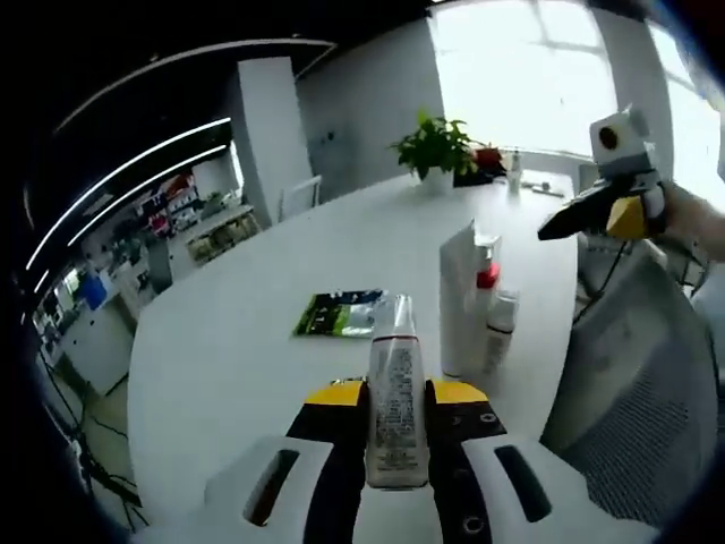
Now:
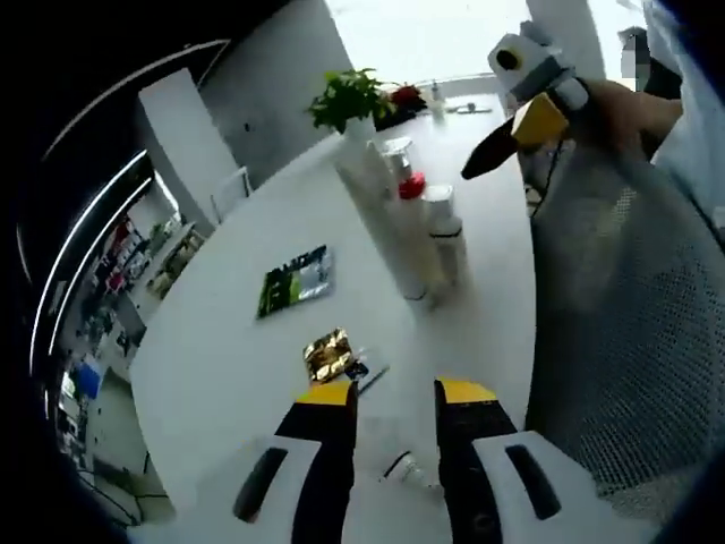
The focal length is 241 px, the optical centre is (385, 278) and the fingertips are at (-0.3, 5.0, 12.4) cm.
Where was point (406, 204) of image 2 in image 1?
[478, 292]
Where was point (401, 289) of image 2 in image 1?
[443, 364]
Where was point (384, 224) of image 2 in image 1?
[455, 304]
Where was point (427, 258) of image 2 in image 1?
[476, 345]
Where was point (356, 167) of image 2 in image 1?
[456, 252]
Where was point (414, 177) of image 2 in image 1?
[490, 268]
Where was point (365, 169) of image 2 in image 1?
[461, 255]
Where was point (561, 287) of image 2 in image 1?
[579, 399]
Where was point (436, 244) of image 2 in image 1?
[489, 335]
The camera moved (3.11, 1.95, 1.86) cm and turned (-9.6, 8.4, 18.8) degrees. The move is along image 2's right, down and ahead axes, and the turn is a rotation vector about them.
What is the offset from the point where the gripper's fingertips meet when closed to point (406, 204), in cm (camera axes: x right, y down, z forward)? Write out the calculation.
In image 1: (478, 292)
Lens distortion: too large to triangulate
Estimated depth ≈ 19.7 cm
Right of the camera ≈ 1.8 cm
Down from the camera ≈ -6.2 cm
From the fingertips = (right, down, depth) − fingertips = (1.8, -6.2, 19.7) − (-0.3, 5.0, 12.4) = (2.1, -11.2, 7.3) cm
If I closed now, would that point be between the fingertips? no
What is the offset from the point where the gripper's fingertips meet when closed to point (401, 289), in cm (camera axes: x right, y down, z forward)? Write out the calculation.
In image 1: (443, 364)
Lens distortion: too large to triangulate
Estimated depth ≈ 23.0 cm
Right of the camera = (x − centre x) × depth ÷ focal length = (401 − 385) × 23.0 ÷ 241 = 1.5 cm
Down from the camera = (y − centre y) × depth ÷ focal length = (289 − 278) × 23.0 ÷ 241 = 1.0 cm
From the fingertips = (right, down, depth) − fingertips = (1.5, 1.0, 23.0) − (-0.3, 5.0, 12.4) = (1.8, -4.0, 10.6) cm
If I closed now, would that point be between the fingertips? no
